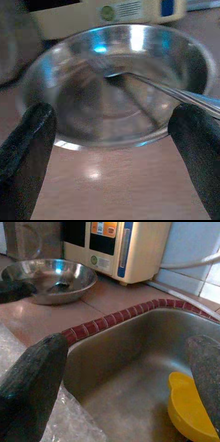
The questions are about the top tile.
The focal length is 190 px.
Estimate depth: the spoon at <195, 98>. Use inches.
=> It's roughly 5.1 in from the lens.
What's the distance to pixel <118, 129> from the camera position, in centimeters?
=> 15.6 cm, roughly.
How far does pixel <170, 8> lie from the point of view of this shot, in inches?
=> Depth: 9.3 in.
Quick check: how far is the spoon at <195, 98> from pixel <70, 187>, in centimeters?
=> Close to 10.9 cm.
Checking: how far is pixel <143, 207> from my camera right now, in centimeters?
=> I'd estimate 11.3 cm.
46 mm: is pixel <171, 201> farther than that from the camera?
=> Yes
